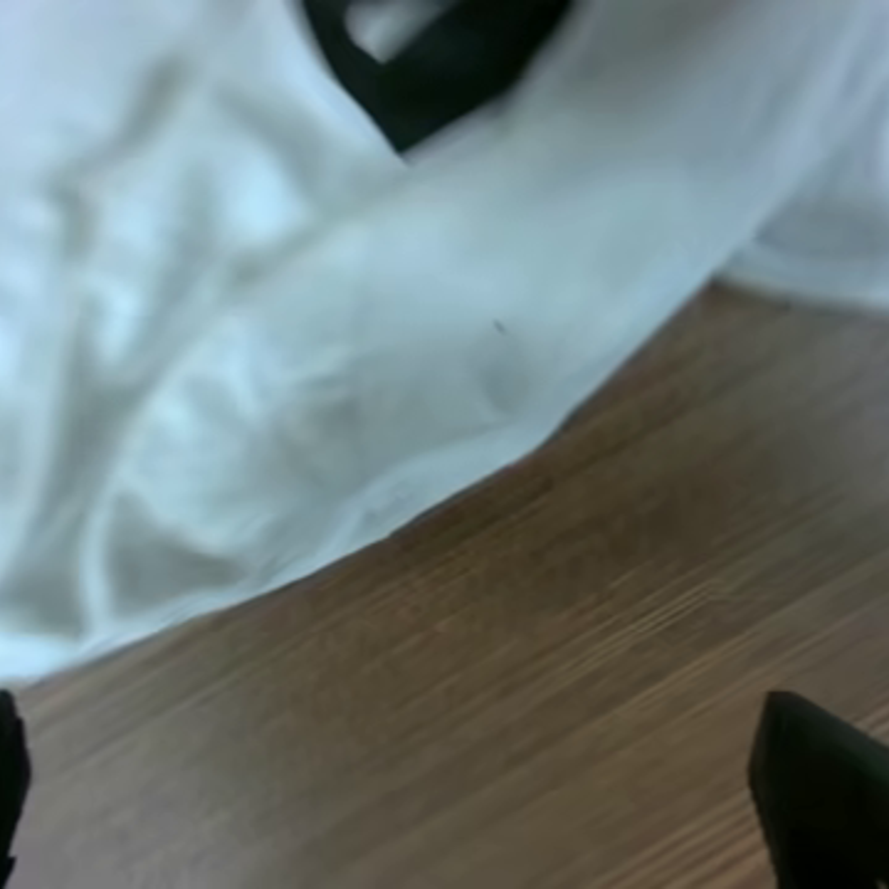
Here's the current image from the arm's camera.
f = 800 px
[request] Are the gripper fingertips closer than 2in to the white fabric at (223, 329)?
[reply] no
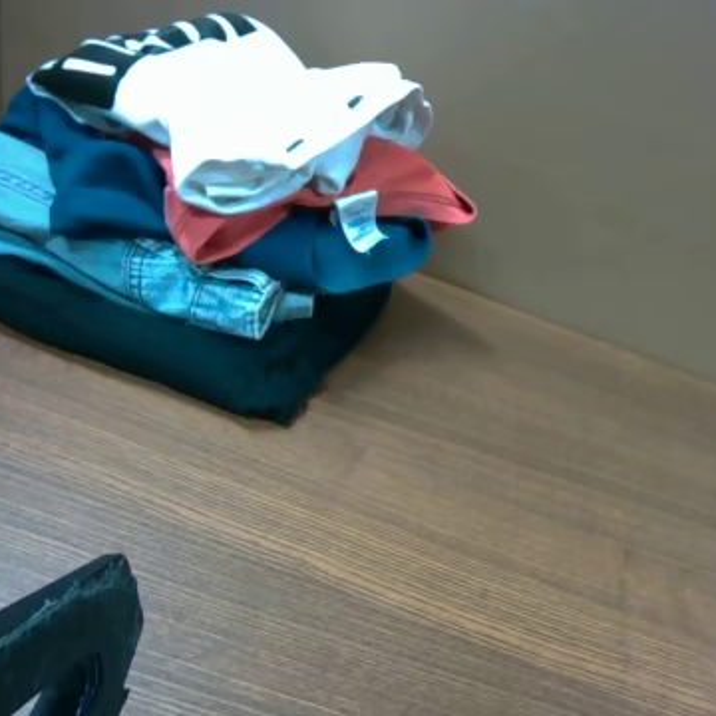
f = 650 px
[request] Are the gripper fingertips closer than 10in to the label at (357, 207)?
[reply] no
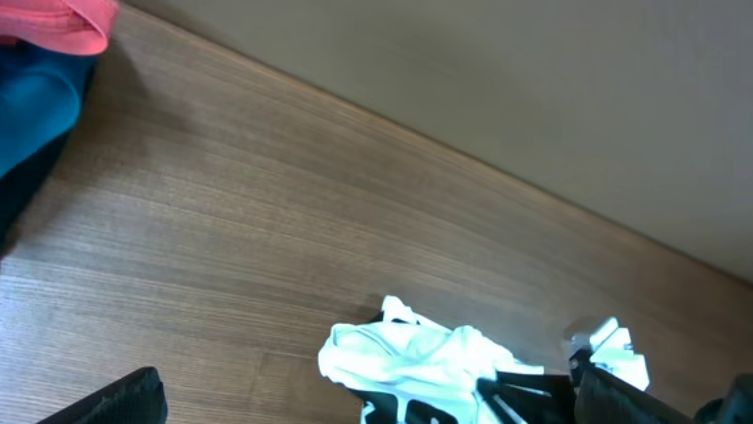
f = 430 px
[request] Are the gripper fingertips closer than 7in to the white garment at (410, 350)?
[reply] no
